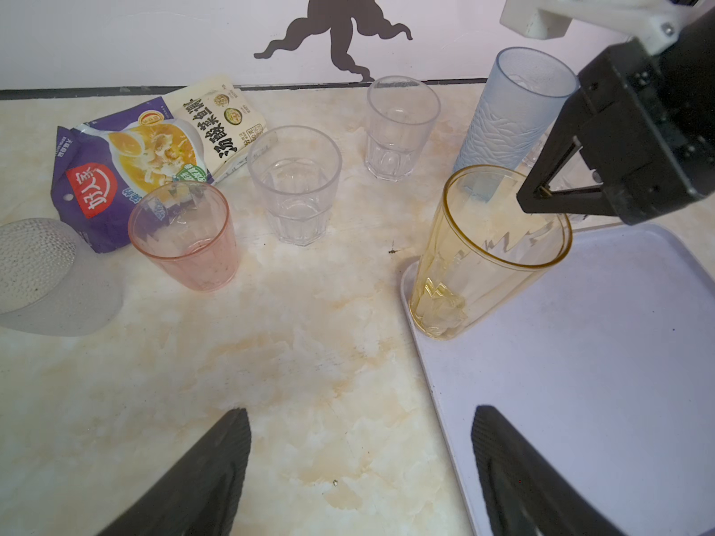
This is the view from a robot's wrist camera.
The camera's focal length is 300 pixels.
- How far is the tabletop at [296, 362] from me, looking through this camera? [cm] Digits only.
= 27.4
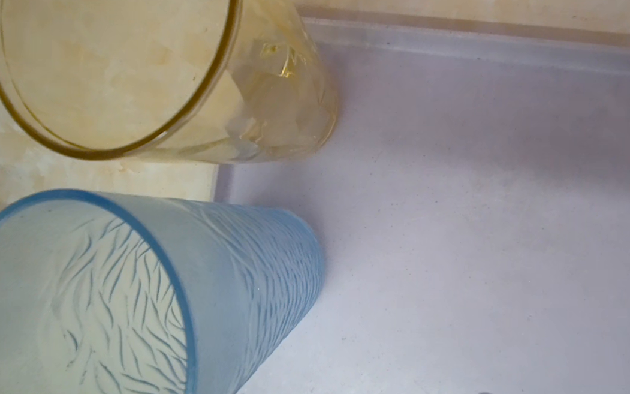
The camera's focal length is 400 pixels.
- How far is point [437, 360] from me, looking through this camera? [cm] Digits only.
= 21.8
